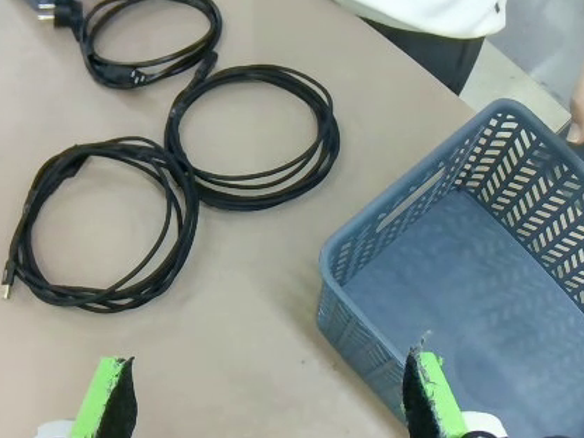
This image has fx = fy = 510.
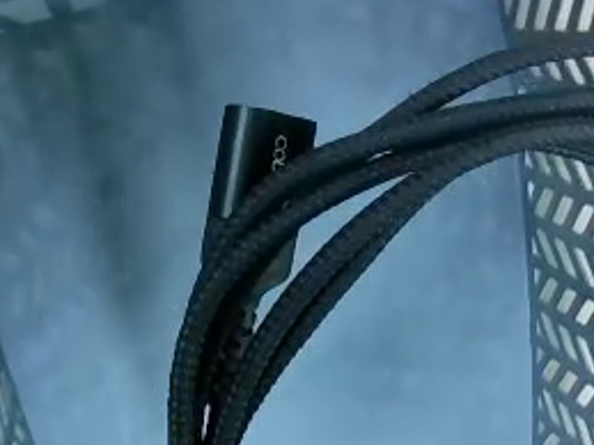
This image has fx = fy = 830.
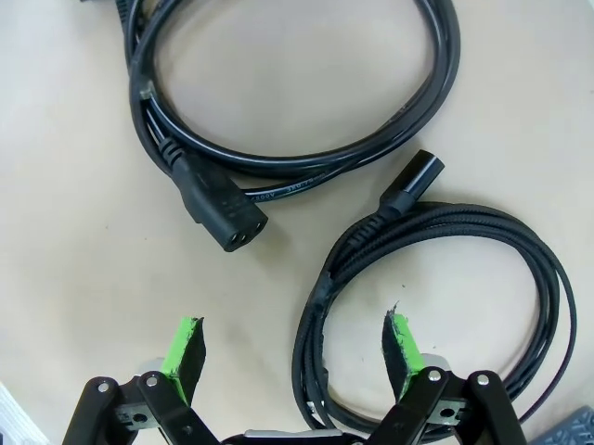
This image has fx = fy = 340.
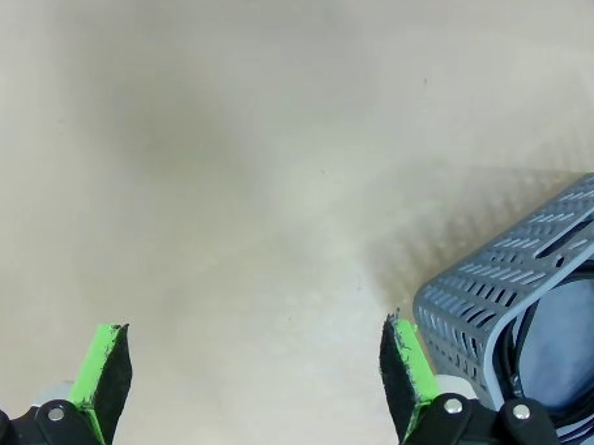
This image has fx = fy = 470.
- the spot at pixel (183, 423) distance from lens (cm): 30
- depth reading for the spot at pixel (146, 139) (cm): 29
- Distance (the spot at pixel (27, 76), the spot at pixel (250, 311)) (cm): 23
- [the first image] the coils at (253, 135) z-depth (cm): 49
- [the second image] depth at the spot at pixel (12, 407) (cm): 27
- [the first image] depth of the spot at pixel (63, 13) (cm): 52
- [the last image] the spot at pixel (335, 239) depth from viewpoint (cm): 31
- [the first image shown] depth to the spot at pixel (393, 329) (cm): 42
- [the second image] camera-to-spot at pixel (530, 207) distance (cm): 31
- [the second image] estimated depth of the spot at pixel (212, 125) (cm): 28
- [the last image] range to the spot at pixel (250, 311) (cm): 31
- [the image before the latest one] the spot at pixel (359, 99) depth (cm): 15
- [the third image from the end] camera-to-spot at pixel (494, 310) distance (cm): 32
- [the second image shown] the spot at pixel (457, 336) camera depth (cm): 32
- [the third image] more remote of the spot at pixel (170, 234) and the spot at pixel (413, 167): spot at pixel (170, 234)
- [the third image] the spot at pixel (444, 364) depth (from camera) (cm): 10
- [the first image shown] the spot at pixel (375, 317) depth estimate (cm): 42
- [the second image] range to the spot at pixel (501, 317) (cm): 32
